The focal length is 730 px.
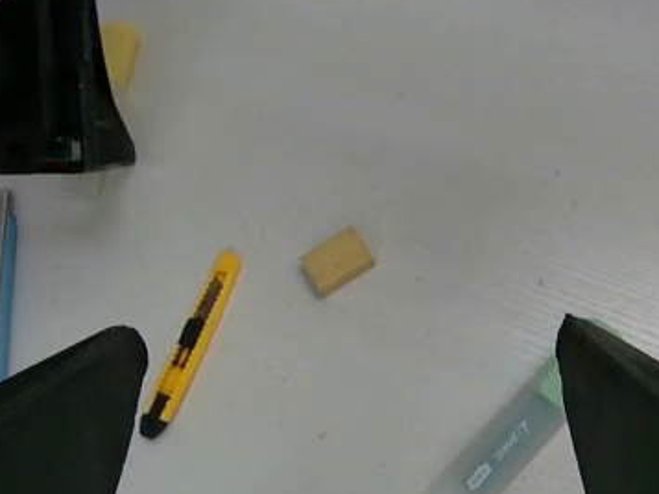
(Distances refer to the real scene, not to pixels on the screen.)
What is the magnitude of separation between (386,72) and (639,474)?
0.338 metres

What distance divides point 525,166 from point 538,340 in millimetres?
91

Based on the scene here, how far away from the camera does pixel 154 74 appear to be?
1.477ft

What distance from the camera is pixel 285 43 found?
17.14 inches

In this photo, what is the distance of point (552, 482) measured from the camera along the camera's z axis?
323 mm

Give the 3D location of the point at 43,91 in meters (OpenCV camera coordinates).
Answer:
(-0.123, -0.067, 0.322)

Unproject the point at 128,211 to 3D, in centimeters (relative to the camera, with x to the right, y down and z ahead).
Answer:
(-11.4, -2.1, 42.2)

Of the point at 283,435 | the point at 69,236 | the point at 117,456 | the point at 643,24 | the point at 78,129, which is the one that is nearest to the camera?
the point at 117,456

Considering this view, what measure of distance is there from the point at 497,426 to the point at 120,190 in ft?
0.812

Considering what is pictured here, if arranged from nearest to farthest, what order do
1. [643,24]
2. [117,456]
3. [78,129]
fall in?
[117,456], [78,129], [643,24]

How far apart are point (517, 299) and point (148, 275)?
0.650ft

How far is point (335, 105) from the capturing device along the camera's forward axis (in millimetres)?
413

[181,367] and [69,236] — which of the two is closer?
[181,367]

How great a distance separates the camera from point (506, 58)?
398 millimetres

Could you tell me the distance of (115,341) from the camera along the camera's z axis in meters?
0.137

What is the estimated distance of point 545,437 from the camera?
0.326 metres

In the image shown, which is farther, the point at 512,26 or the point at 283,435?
the point at 512,26

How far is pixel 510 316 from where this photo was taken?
352 millimetres

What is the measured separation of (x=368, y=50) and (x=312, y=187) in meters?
0.089

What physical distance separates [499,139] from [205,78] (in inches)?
7.03

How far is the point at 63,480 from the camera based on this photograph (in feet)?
0.376

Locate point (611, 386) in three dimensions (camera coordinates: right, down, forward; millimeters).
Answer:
(45, 22, 115)

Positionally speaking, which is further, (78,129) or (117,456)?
(78,129)
